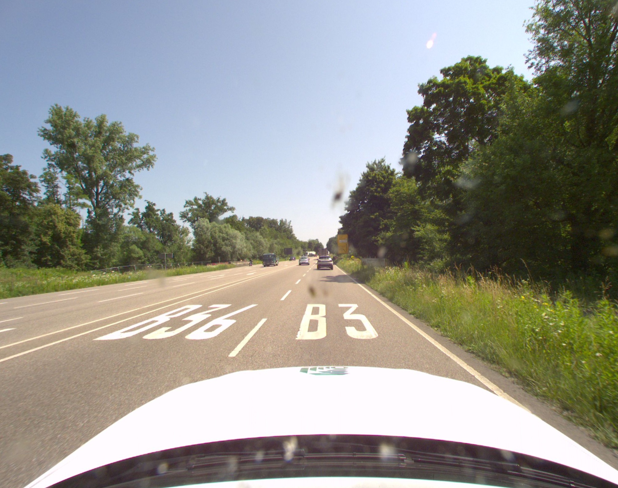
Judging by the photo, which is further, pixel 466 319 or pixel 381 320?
pixel 381 320

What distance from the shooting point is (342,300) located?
9.96 m

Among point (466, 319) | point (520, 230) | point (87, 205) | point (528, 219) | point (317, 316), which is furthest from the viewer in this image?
point (87, 205)

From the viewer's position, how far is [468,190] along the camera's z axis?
57.0ft

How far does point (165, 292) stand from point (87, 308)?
160 inches

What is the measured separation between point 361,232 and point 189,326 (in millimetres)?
46925

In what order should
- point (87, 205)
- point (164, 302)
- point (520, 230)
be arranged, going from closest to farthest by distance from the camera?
point (164, 302), point (520, 230), point (87, 205)

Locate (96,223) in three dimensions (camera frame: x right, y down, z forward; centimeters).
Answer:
(-4499, -431, 6553)

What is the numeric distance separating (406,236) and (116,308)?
3181 cm

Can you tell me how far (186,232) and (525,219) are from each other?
215 ft

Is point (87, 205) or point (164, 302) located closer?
point (164, 302)

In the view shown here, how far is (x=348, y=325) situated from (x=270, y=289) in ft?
24.5

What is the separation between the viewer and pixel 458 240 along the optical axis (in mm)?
22132

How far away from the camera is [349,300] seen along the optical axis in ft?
32.8

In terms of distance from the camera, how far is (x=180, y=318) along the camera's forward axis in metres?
7.56

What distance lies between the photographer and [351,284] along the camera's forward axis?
15.5m

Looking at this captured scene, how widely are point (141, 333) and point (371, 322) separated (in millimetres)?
4841

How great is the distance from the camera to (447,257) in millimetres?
26194

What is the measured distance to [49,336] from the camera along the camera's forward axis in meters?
6.29

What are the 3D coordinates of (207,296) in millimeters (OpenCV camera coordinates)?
(-3848, 2013, 11557)

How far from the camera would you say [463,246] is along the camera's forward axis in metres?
21.5

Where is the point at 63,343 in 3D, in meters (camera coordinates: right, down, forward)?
(-4.41, 1.78, 5.50)

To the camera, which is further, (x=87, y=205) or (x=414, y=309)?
(x=87, y=205)
